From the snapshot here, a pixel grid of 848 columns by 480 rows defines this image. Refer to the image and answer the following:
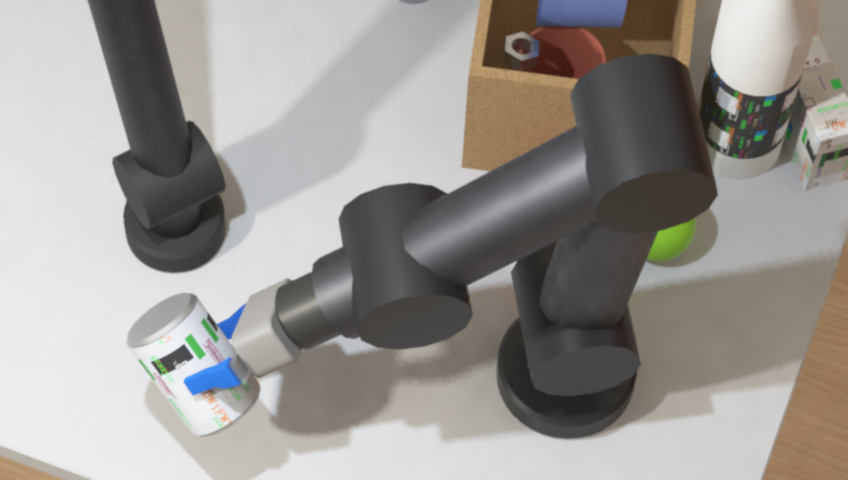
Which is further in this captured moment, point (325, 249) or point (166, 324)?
point (325, 249)

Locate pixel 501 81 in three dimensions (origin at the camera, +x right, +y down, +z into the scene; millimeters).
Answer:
(71, -146, 2365)

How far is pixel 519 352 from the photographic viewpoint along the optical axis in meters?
2.38

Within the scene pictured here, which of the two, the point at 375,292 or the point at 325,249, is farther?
the point at 325,249

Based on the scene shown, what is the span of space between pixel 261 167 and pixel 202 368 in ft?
1.10

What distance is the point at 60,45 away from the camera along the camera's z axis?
2569 mm

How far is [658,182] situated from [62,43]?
2.656 feet

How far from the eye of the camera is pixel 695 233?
248.4cm

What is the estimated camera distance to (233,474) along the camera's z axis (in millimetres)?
2352

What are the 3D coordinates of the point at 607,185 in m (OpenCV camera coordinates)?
(0.142, -0.042, 1.991)

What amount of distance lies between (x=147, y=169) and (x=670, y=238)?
49.4cm

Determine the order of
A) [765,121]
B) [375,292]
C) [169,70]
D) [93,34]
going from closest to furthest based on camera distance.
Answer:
[375,292]
[169,70]
[765,121]
[93,34]

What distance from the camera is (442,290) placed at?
6.953 ft

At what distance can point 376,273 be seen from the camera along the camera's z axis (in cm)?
212.8

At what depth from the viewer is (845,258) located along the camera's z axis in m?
3.54

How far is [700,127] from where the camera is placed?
202.2 cm

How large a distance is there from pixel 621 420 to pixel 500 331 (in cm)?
14.3
